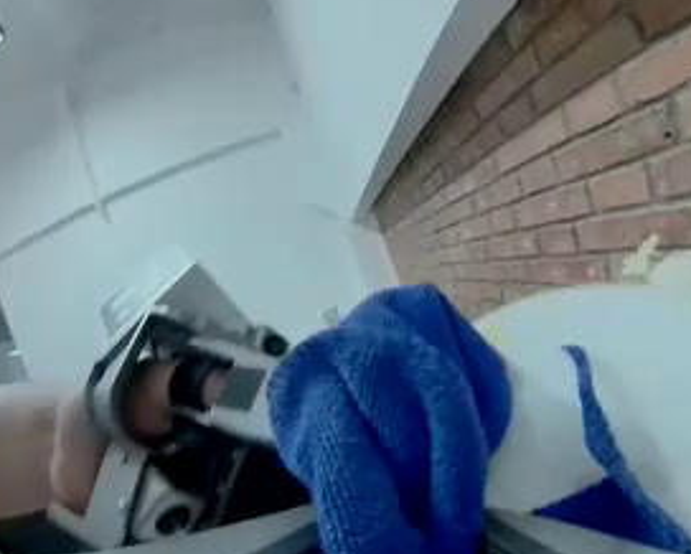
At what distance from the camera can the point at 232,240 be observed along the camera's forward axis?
233.3cm

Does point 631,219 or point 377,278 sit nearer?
point 631,219

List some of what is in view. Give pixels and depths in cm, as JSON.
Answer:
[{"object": "cloth", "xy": [389, 491], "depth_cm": 7.7}]

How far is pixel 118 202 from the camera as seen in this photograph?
230.3 cm

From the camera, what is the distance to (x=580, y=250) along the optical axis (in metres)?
0.550

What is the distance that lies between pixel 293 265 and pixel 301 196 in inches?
16.27

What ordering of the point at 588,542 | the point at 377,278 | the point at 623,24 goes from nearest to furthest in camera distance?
the point at 588,542 < the point at 623,24 < the point at 377,278

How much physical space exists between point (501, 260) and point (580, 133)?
0.422 meters

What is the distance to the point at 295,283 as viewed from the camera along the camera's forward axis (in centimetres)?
233.6

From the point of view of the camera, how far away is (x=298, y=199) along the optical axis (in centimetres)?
235.2

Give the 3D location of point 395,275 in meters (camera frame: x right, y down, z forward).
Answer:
(0.286, -0.010, 2.252)

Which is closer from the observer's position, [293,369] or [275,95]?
[293,369]

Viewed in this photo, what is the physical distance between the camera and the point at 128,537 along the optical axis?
0.138 m

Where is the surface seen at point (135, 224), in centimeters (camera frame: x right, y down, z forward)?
(-128.4, -33.0, 231.0)

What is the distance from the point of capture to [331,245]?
92.50 inches

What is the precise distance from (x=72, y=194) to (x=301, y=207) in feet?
4.840

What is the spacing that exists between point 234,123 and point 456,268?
180.3cm

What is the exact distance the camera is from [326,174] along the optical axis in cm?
235.1
